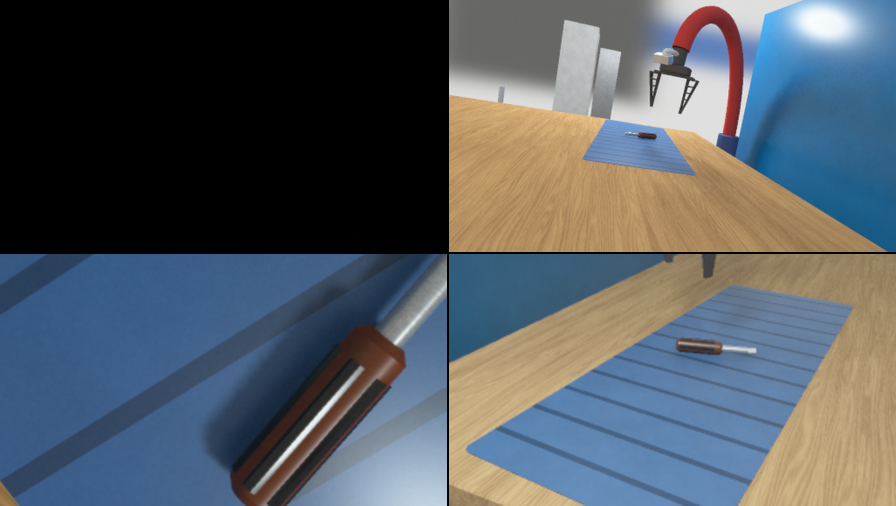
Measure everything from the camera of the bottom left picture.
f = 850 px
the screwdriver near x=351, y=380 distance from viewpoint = 0.24 m
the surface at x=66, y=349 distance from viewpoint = 0.24 m
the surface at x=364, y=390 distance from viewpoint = 0.24 m
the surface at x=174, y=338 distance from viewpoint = 0.25 m
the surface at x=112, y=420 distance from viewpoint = 0.25 m
